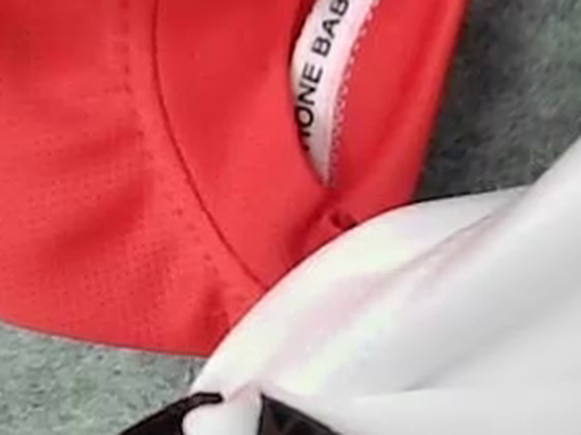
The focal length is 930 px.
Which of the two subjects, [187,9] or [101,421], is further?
[101,421]

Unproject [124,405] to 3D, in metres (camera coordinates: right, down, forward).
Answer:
(-0.032, 0.036, 0.176)

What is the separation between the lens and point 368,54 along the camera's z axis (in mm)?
144

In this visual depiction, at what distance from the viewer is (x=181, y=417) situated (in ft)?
0.411

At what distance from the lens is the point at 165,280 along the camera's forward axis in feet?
0.476

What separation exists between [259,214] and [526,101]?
52 mm

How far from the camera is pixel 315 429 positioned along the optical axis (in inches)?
4.88

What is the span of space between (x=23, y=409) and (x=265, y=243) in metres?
0.067

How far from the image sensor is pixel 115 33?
0.134 meters

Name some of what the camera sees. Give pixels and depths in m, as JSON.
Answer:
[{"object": "white label", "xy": [350, 31], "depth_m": 0.143}]

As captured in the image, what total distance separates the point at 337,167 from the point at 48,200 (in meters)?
0.045

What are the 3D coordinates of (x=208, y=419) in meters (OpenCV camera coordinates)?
(-0.011, 0.028, 0.126)

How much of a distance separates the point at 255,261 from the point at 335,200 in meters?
0.016

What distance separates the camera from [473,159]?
6.43 inches

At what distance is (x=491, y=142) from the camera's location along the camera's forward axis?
6.40 inches

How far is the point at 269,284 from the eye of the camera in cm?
14.4

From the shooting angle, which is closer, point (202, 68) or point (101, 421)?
point (202, 68)
